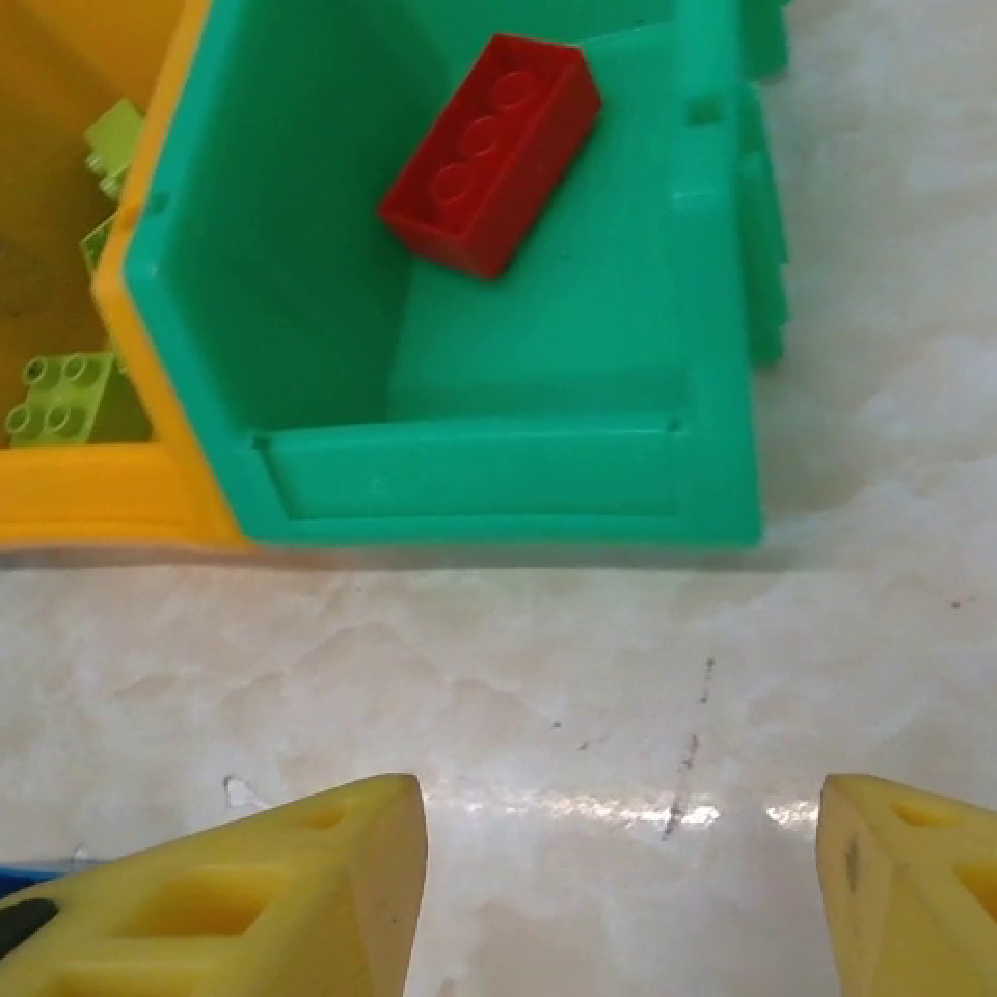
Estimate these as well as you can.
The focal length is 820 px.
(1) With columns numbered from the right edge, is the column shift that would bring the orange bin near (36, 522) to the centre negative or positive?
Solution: negative
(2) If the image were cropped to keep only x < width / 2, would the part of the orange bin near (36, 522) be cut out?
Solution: no
